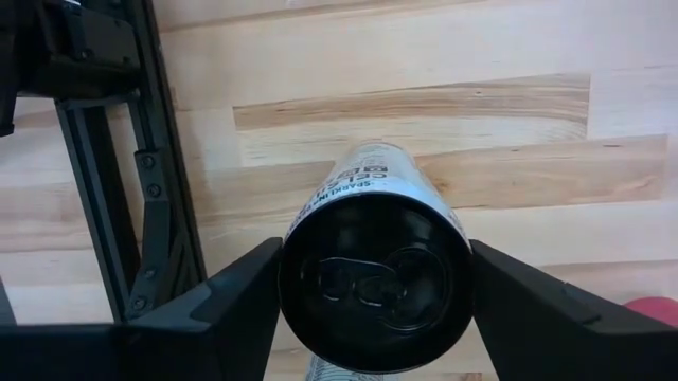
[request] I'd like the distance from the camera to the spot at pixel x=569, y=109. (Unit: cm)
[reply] ~21.7 centimetres
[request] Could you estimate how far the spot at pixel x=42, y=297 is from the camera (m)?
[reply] ~0.295 metres
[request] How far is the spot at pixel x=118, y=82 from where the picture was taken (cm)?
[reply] ~21.7 centimetres
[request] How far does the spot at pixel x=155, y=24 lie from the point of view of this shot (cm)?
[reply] ~22.6 centimetres
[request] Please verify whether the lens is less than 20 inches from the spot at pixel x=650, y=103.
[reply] Yes
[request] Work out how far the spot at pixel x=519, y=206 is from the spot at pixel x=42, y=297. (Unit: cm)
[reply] ~39.5 centimetres
